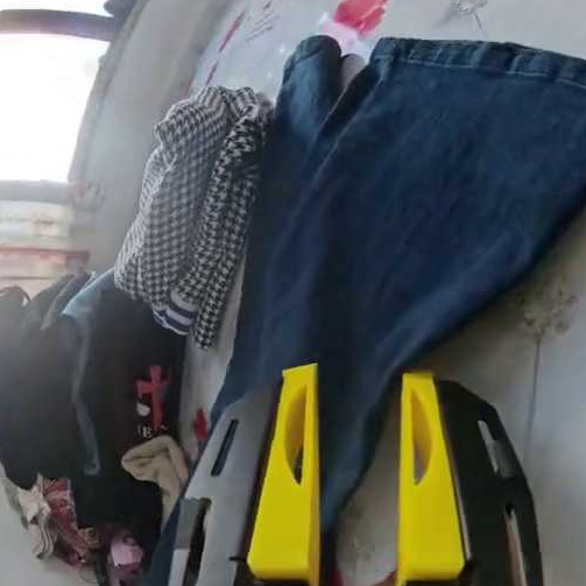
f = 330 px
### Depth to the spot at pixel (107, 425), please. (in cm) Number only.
57.8

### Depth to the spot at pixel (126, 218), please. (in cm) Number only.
149.7

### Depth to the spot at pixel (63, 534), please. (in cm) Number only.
103.4

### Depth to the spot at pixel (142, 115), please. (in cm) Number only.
135.9

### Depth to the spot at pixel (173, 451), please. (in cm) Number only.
62.1

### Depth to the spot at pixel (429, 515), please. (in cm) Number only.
5.5

